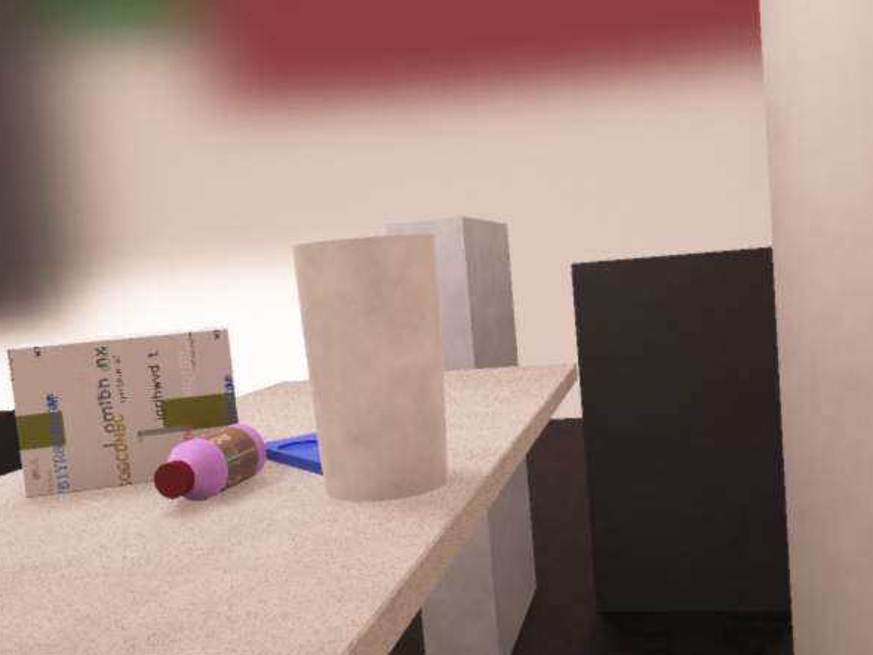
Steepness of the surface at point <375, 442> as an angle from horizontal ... 87 degrees
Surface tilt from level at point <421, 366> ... 88 degrees
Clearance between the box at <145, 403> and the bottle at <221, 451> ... 3.1cm
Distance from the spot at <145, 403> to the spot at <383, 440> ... 28.6cm
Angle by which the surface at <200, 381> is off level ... 90 degrees
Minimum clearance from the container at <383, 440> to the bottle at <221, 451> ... 7.8cm
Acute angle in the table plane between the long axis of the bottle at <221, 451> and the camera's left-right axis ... 72 degrees
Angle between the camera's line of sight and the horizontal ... 4 degrees
